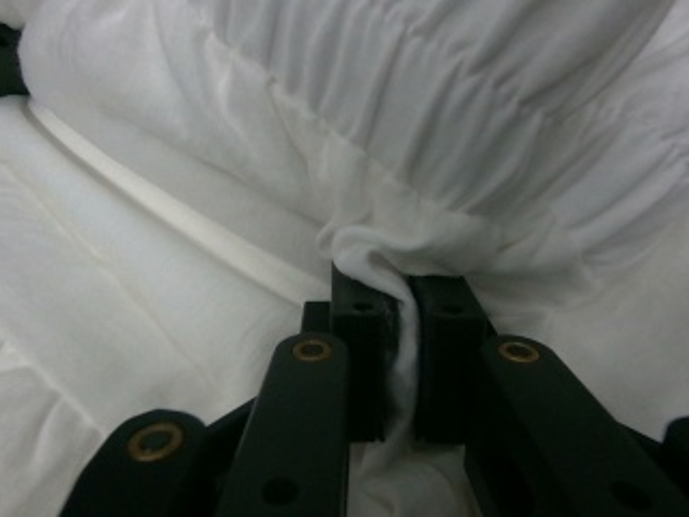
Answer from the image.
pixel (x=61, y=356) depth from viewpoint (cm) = 10.1
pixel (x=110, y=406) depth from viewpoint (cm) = 9.6
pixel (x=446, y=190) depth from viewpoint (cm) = 9.6
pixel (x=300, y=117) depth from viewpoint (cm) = 9.7
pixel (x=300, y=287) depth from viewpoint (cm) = 10.6
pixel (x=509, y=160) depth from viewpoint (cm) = 9.6
